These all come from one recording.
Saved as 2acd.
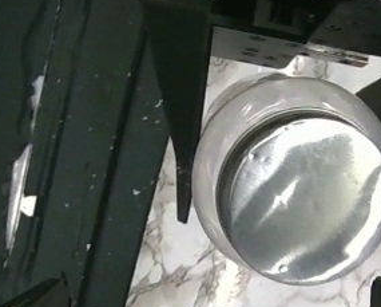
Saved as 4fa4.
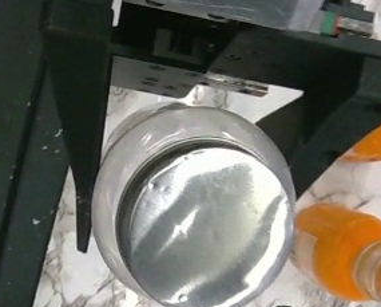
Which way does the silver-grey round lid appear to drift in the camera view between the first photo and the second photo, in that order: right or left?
left

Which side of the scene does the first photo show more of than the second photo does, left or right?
left

